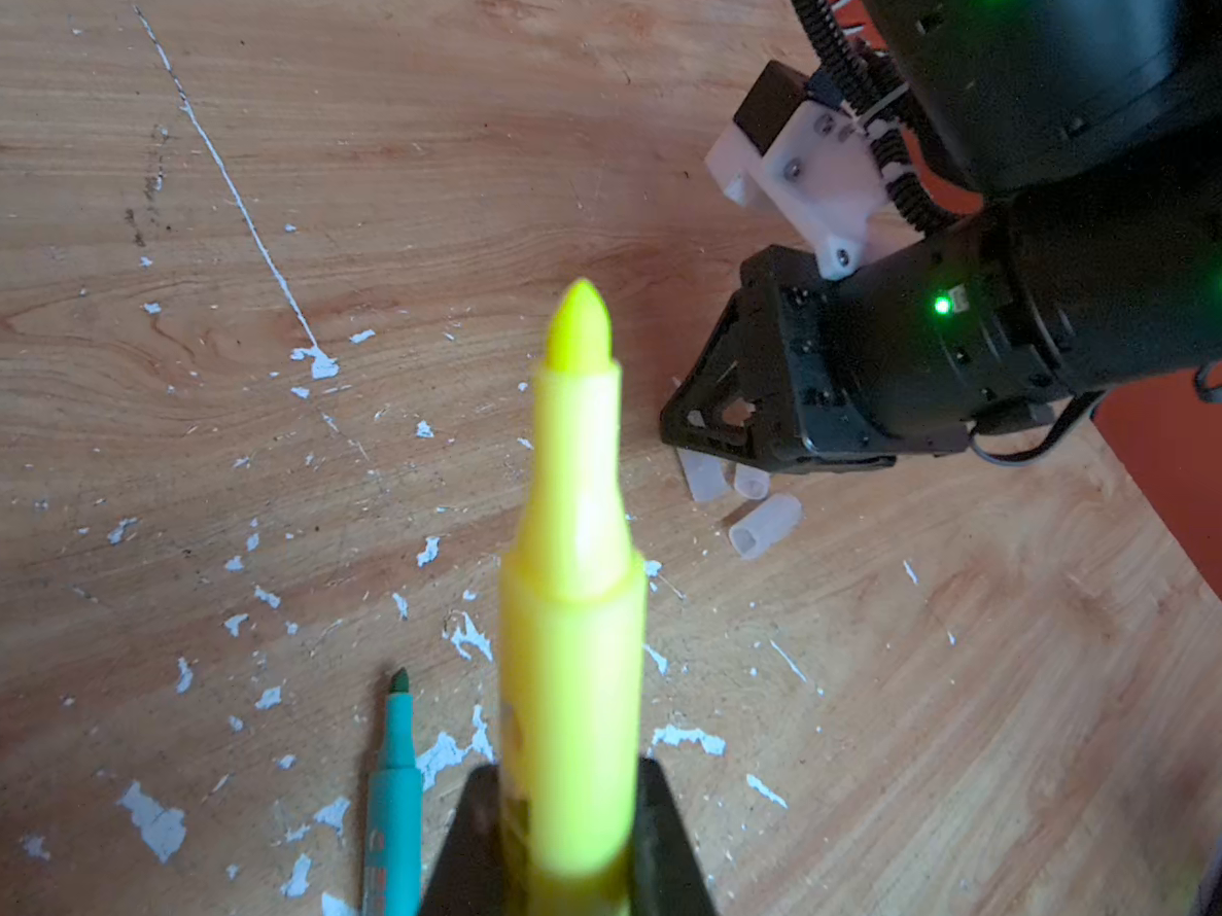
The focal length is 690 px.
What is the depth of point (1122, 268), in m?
0.171
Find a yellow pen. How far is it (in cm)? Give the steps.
Pixel: (571, 568)
Edge pixels: (500, 662), (640, 665)
Span in pixels = sqrt((640 - 500)^2 + (665 - 662)^2) = 140 px
Physical span ≈ 1.3 cm
Depth = focal length * physical span / span in pixels = 690 * 1.3 / 140 = 6.4 cm
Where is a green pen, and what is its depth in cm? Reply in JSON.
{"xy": [393, 847], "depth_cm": 18.6}
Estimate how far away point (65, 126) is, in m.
0.253
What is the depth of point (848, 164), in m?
0.246
